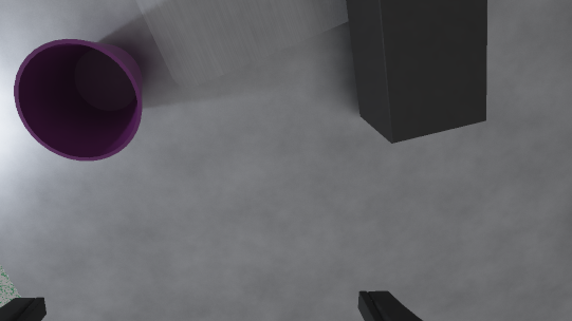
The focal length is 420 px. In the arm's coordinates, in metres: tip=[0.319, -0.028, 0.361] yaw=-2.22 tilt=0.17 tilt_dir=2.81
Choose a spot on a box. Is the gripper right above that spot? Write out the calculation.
Box: at (419, 60)
Spot straight below the gripper: (211, 70)
Offset right in the image: about 0.157 m
Offset up in the image: about 0.018 m
Image right, in the arm's axes = (cos(yaw), sin(yaw)) = (cos(-2.22), sin(-2.22)) = (-0.605, -0.797)
Image up, in the arm's axes = (-sin(yaw), cos(yaw)) = (0.797, -0.605)
Move = offset right * image right + offset up * image up = 0.157 * (-0.605, -0.797) + 0.018 * (0.797, -0.605) = (-0.081, -0.136) m
Goal = tip + move = (0.319, -0.028) + (-0.081, -0.136) = (0.238, -0.164) m
Length of the move = sqrt((-0.081)^2 + (-0.136)^2) = 0.158 m
Lined up (within 0.02 m)? 0.158 >= 0.02, so no
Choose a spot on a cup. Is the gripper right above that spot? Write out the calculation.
Cup: at (79, 98)
Spot straight below the gripper: (211, 70)
Offset right in the image: about -0.120 m
Offset up in the image: about -0.022 m
Image right, in the arm's axes = (cos(yaw), sin(yaw)) = (cos(-2.22), sin(-2.22)) = (-0.605, -0.797)
Image up, in the arm's axes = (-sin(yaw), cos(yaw)) = (0.797, -0.605)
Move = offset right * image right + offset up * image up = -0.120 * (-0.605, -0.797) + (-0.022) * (0.797, -0.605) = (0.055, 0.109) m
Goal = tip + move = (0.319, -0.028) + (0.055, 0.109) = (0.374, 0.081) m
Length of the move = sqrt(0.055^2 + 0.109^2) = 0.122 m
Lined up (within 0.02 m)? 0.122 >= 0.02, so no
